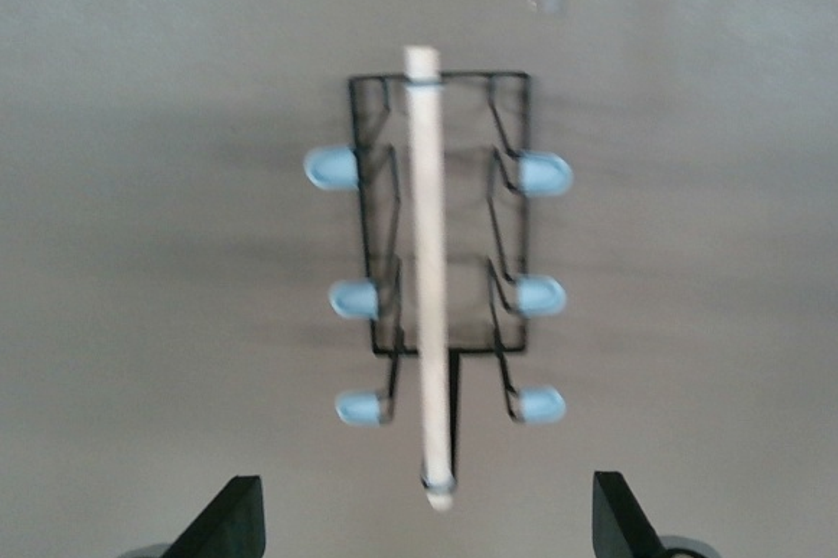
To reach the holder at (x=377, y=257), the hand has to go left.
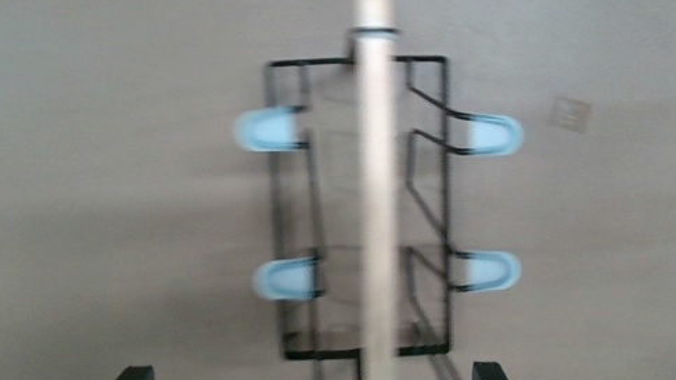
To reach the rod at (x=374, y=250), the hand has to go right.
